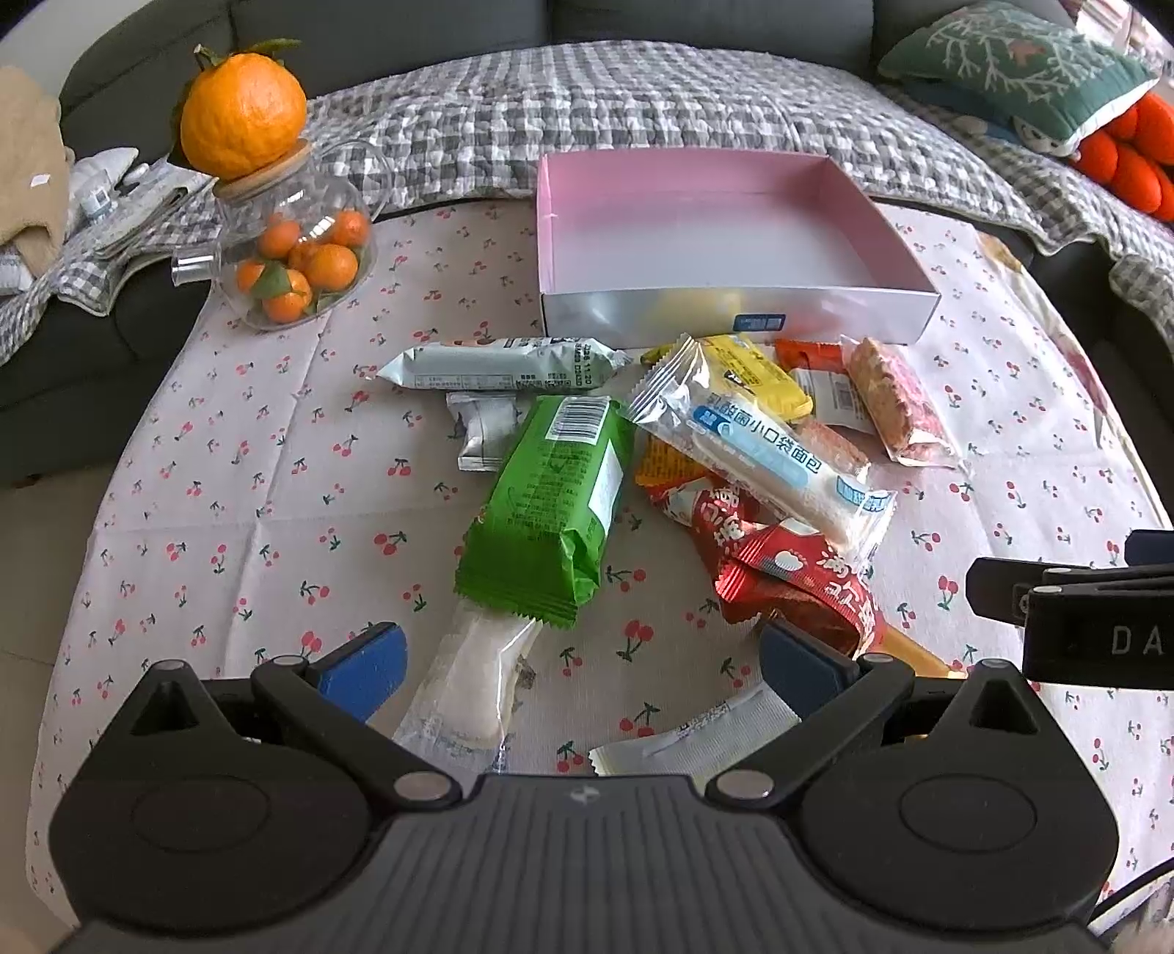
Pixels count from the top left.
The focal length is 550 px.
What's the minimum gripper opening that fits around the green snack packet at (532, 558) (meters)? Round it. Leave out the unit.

0.05

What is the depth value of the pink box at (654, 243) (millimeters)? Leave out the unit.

376

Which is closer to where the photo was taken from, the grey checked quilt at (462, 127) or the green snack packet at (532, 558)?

green snack packet

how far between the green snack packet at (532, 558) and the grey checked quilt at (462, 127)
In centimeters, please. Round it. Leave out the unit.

42

